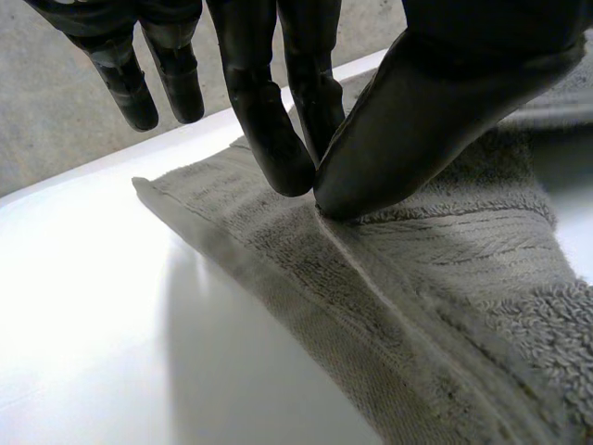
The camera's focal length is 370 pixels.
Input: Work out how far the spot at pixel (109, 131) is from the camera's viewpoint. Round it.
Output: Approximately 61 cm.
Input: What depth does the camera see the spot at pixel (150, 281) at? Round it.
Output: Approximately 20 cm.
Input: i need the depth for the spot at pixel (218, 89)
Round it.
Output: Approximately 63 cm.
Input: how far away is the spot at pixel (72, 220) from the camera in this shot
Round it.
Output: Approximately 35 cm.
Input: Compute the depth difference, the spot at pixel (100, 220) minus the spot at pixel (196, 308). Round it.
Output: Approximately 15 cm.
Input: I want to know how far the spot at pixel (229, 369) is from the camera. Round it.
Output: Approximately 14 cm.
